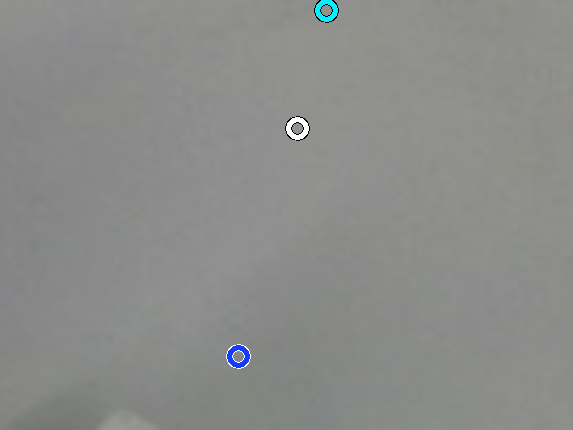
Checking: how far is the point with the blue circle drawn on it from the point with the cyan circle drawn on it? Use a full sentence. The distance from the point with the blue circle drawn on it to the point with the cyan circle drawn on it is 8.5 cm.
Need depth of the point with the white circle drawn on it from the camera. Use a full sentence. The distance between the lens and the point with the white circle drawn on it is 18.1 cm.
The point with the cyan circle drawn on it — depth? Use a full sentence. The point with the cyan circle drawn on it appears at a camera distance of 20.2 cm.
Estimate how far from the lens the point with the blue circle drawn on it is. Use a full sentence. Along the camera's viewing axis, the point with the blue circle drawn on it is 15.1 cm out.
